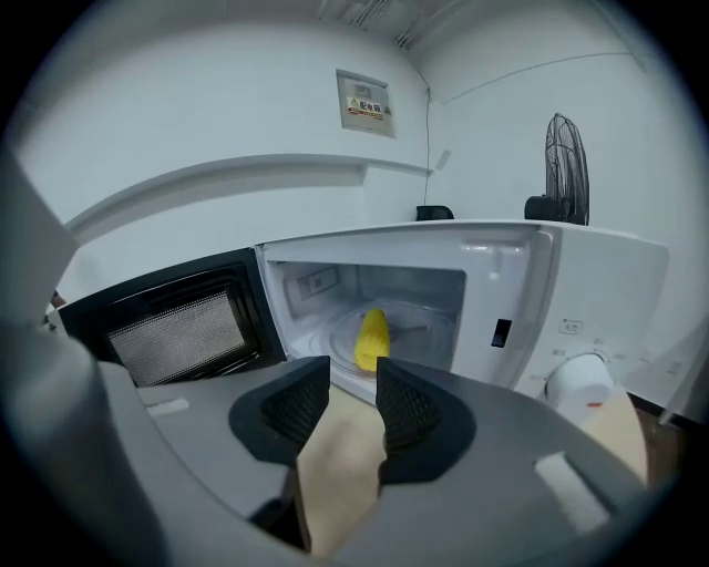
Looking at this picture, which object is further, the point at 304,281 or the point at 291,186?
the point at 291,186

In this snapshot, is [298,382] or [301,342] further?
[301,342]

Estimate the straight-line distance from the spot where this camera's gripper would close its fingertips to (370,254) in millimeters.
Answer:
85

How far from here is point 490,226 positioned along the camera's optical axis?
8.4cm

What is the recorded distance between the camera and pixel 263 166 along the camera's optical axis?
0.831 meters

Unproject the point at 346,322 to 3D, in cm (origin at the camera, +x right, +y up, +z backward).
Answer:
(-2.4, -10.3, -38.1)

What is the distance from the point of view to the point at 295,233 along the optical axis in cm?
102.2

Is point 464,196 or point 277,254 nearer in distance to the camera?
point 277,254

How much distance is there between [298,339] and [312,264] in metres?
0.167

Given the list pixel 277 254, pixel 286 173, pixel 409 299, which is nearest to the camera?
pixel 277 254

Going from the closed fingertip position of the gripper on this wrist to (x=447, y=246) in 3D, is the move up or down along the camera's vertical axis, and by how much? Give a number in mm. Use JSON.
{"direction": "up", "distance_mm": 75}

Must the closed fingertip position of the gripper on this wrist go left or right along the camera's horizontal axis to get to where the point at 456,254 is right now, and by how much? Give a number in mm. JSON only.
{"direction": "right", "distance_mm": 75}

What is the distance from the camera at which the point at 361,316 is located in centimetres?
40.3

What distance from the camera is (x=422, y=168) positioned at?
3.881 feet

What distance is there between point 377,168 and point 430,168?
533 mm

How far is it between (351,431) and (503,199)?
4.750ft

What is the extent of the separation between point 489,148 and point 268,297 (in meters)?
1.561

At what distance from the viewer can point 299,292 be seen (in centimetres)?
35.2

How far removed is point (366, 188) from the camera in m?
1.113

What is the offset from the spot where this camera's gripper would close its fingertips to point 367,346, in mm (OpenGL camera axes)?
(22, -40, -114)

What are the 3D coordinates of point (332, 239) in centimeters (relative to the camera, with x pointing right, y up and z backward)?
(-2.3, 3.8, -16.1)

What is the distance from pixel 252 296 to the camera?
0.854 ft

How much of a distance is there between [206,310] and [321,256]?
220mm

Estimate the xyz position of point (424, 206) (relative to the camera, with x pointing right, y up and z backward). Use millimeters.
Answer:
(532, 563, -1191)

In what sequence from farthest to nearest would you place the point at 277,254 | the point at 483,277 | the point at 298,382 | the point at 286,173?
the point at 286,173 → the point at 277,254 → the point at 483,277 → the point at 298,382

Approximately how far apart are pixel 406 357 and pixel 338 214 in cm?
106.1

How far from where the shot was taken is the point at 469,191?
1.065m
